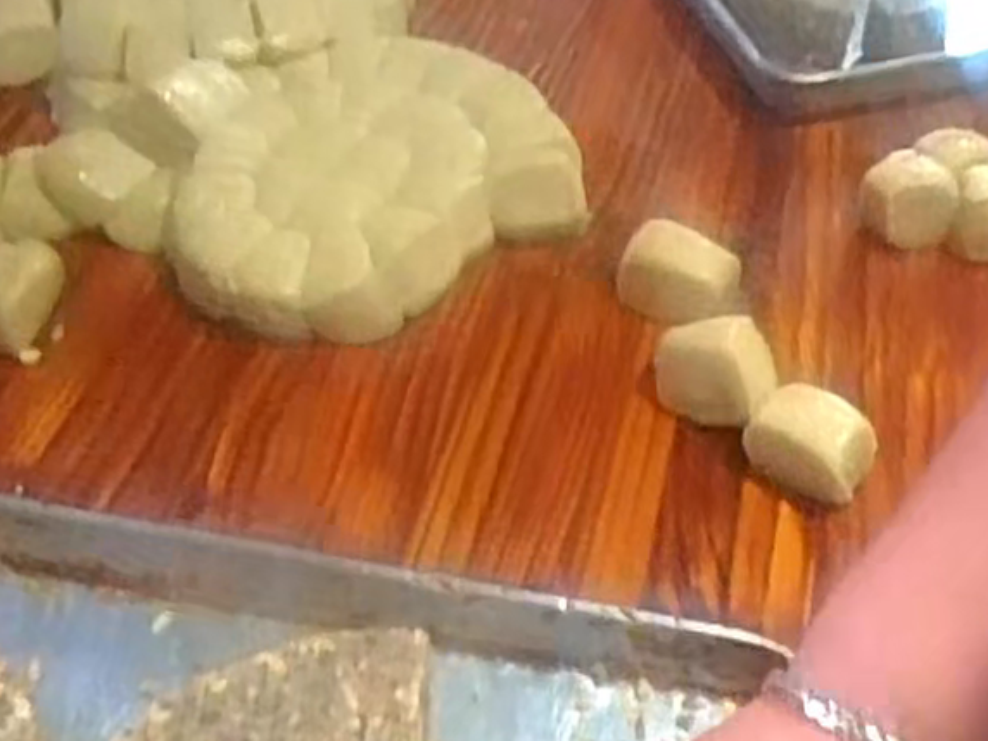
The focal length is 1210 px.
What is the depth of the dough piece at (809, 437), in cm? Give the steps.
Edge pixels: (756, 407), (866, 478)
True size ≈ 7.0 cm
Size in pixels = √((866 - 756)² + (478 - 407)²) = 131 px
Depth = focal length × true size / size in pixels = 1210 × 7.0 / 131 = 64.7 cm
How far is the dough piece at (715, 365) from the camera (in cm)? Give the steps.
Edge pixels: (653, 371), (777, 372)
True size ≈ 6.9 cm
Size in pixels = √((777 - 653)² + (372 - 371)²) = 124 px
Depth = focal length × true size / size in pixels = 1210 × 6.9 / 124 = 67.3 cm
